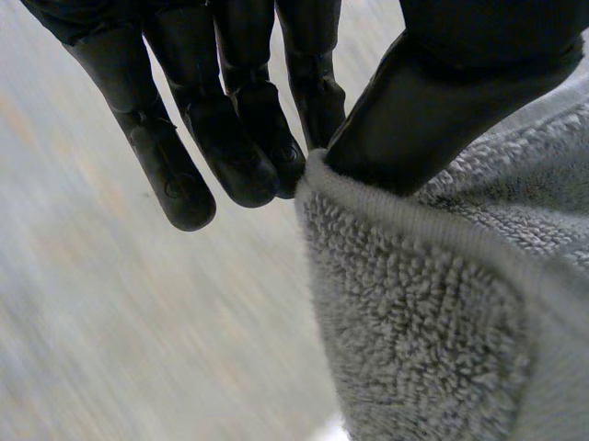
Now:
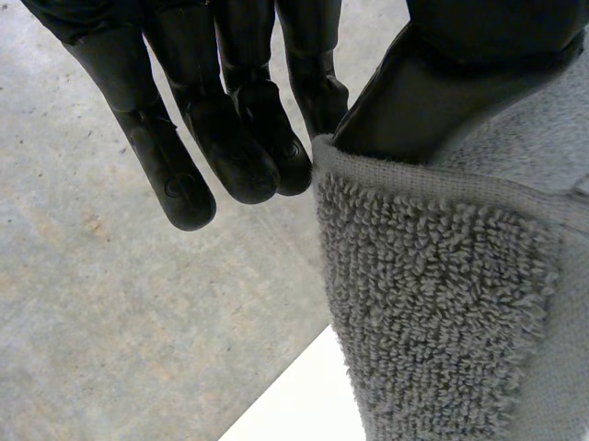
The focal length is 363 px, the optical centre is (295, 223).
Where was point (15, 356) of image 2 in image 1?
[69, 346]
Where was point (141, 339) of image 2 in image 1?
[211, 340]
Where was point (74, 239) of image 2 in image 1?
[142, 212]
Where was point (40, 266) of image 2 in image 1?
[102, 242]
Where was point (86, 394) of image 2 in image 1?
[144, 400]
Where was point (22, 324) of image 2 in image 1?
[79, 309]
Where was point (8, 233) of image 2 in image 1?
[71, 200]
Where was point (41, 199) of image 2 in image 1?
[109, 163]
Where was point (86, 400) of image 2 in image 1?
[144, 407]
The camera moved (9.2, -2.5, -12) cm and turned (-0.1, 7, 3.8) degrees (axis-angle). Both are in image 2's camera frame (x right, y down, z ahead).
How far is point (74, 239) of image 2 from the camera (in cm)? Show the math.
In image 1: (142, 212)
Lens distortion: small
Corrected for the turn = (142, 212) rotated by (0.1, -7, -3.8) degrees = (86, 223)
Parallax in y = 223 - 239 = -16 px
Pixels from centre = 223 - 223 = 0 px
Depth = (focal length × move down - pixels from centre × move ahead) / parallax = (363 × (-2.5) - 0 × (-12)) / (-16) = (-907.5 - 0) / (-16) = -907.5 / (-16) = 56.7 cm
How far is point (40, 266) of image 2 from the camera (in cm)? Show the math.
In image 1: (102, 242)
Lens distortion: small
Corrected for the turn = (102, 242) rotated by (0.1, -7, -3.8) degrees = (43, 258)
Parallax in y = 258 - 266 = -8 px, too small to triangulate
Estimated depth ≈ 55.3 cm
